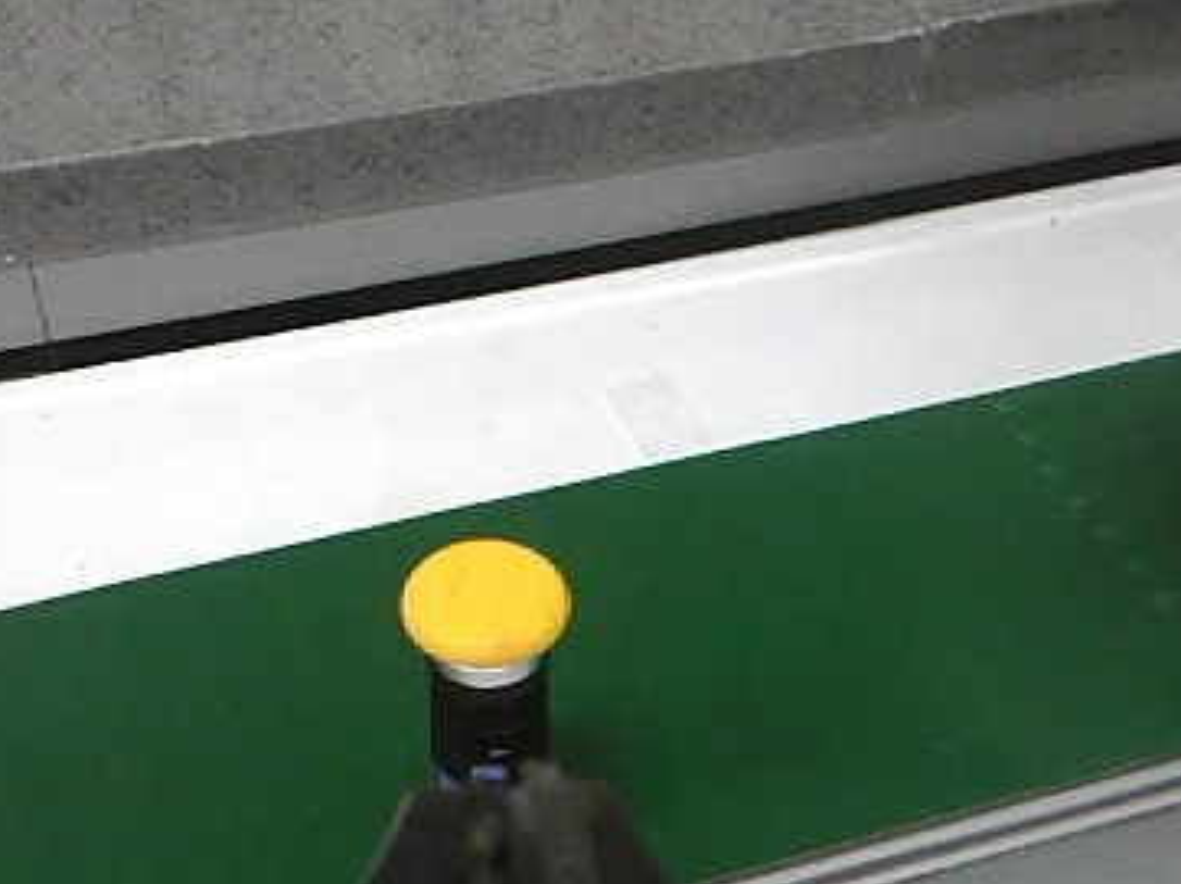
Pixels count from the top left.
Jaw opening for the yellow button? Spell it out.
four centimetres
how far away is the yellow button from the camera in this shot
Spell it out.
thirty-four centimetres
